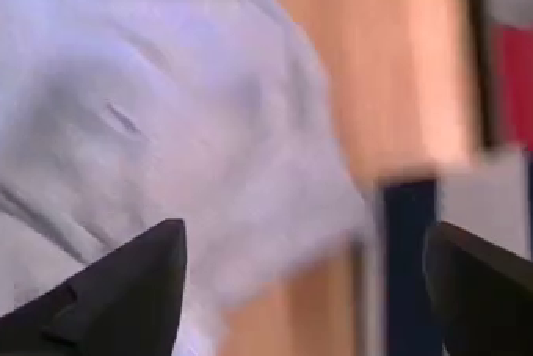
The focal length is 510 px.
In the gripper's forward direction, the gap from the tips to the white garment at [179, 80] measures 7.9 in.
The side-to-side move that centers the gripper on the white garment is 2.4 in left.
